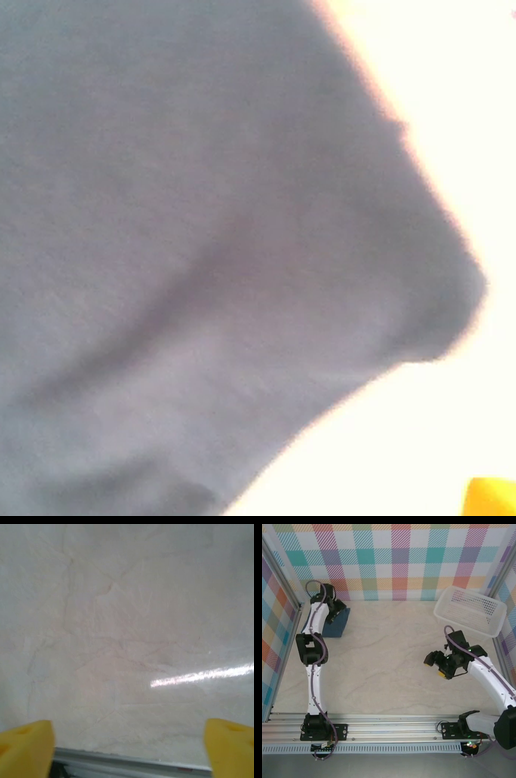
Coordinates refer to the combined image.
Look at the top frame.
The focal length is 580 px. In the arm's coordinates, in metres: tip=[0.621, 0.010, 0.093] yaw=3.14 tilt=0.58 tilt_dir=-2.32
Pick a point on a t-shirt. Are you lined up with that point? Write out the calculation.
T-shirt: at (34, 199)
Going straight down, the gripper lands at: (112, 420)
Offset right in the image ≈ -0.018 m
Offset up in the image ≈ 0.055 m
Image right, in the arm's axes = (cos(yaw), sin(yaw)) = (cos(3.14), sin(3.14)) = (-1.000, 0.002)
Image up, in the arm's axes = (-sin(yaw), cos(yaw)) = (-0.002, -1.000)
Move = offset right · image right + offset up · image up = -0.018 · (-1.000, 0.002) + 0.055 · (-0.002, -1.000) = (0.018, -0.055) m
New position = tip + move = (0.621, 0.010) + (0.018, -0.055) = (0.639, -0.045) m
Distance to move = √(0.018² + (-0.055)²) = 0.058 m
Lined up (within 0.02 m)? 0.058 ≥ 0.02, so no
